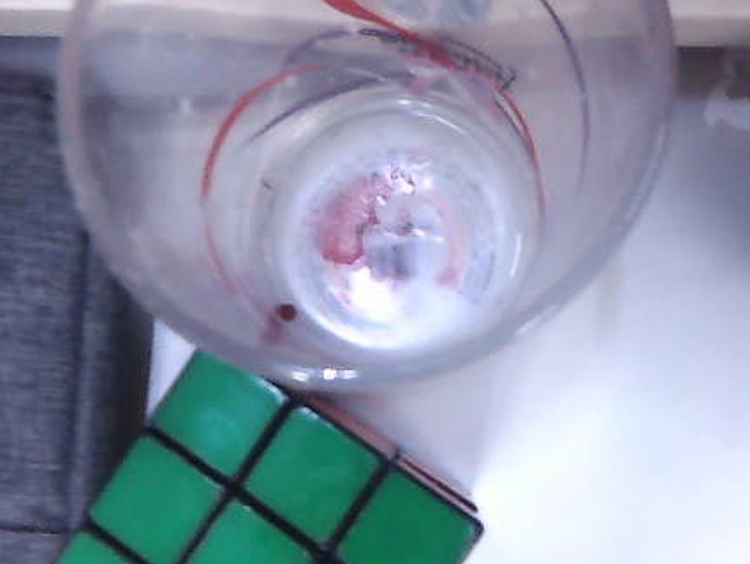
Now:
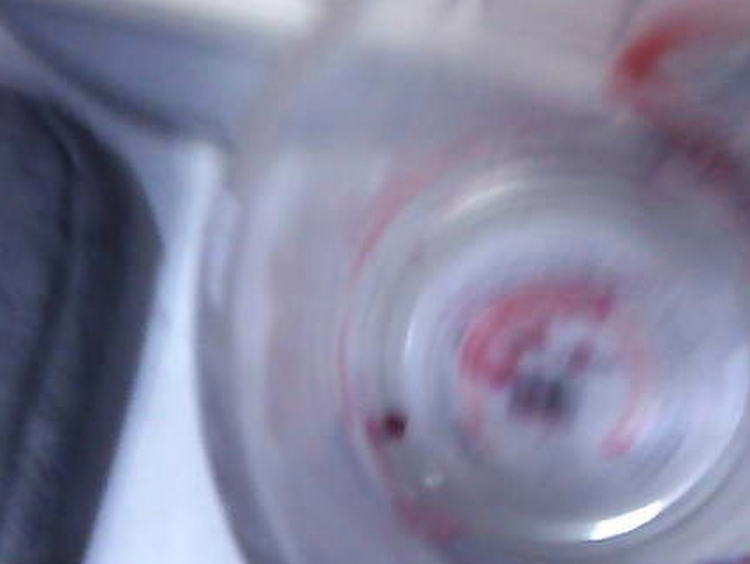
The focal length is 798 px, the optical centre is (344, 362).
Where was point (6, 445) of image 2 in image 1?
[69, 337]
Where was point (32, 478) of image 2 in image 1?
[93, 358]
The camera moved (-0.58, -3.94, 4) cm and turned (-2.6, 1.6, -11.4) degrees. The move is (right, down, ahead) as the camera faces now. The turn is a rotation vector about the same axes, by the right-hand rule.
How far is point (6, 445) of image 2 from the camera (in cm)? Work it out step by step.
In image 1: (69, 337)
Lens distortion: small
Corrected for the turn = (69, 337) rotated by (2.6, -1.6, 11.4) degrees = (57, 244)
Shift in y = 244 - 445 = -201 px
Pixels from centre = 244 - 362 = -118 px
Depth = (focal length * move down - pixels from centre * move ahead) / shift = (798 * (-3.94) - (-118) * 4) / (-201) = (-3144.12 - (-472)) / (-201) = -2672.12 / (-201) = 13.3 cm
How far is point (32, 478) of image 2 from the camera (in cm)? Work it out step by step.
In image 1: (93, 358)
Lens distortion: small
Corrected for the turn = (93, 358) rotated by (2.6, -1.6, 11.4) degrees = (77, 269)
Shift in y = 269 - 478 = -209 px
Pixels from centre = 269 - 362 = -93 px
Depth = (focal length * move down - pixels from centre * move ahead) / shift = (798 * (-3.94) - (-93) * 4) / (-209) = (-3144.12 - (-372)) / (-209) = -2772.12 / (-209) = 13.3 cm
